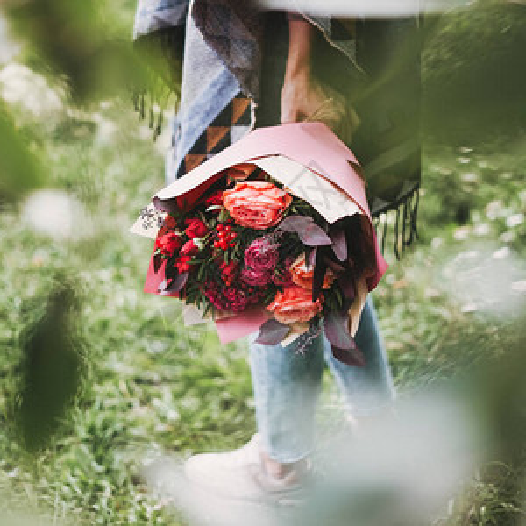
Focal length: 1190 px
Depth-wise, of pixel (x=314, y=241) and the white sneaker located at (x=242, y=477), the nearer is pixel (x=314, y=241).
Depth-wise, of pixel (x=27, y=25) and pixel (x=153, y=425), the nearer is pixel (x=27, y=25).
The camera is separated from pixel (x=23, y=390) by 845 mm.
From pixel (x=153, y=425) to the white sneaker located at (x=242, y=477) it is 329 mm.
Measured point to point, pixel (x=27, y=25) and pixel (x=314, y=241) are 354 mm apart.
